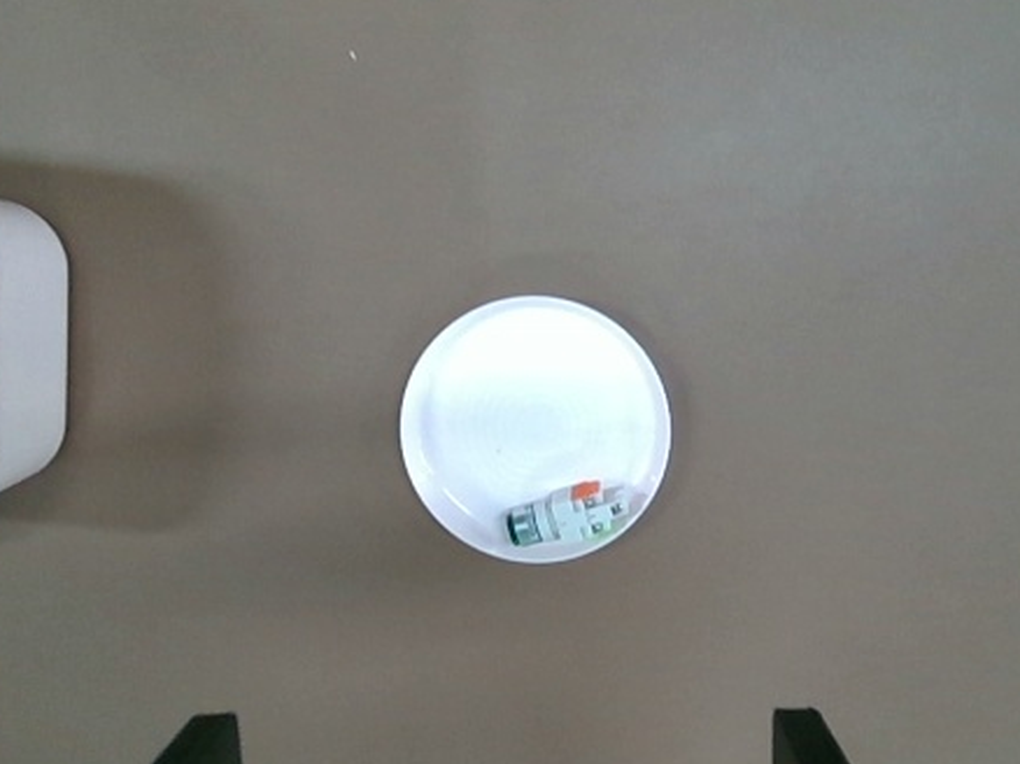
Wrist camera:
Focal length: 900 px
Would a ruler show the pink plate at 515,406 as wider than 10 inches? Yes or no? No
Estimate the distance from the camera to the pink plate at 515,406. I need it in inches. 24.5 inches
